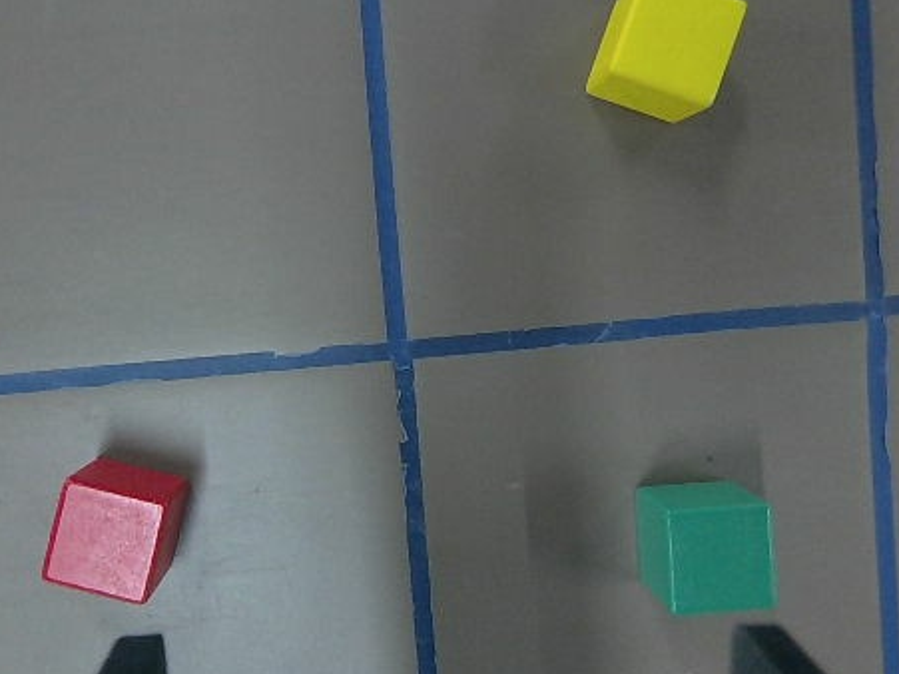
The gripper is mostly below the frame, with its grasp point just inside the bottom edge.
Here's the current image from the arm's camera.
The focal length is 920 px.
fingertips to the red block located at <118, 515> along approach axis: 24.1 cm
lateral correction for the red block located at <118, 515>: Left
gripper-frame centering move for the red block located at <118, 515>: Left: 12.5 cm and down: 5.7 cm
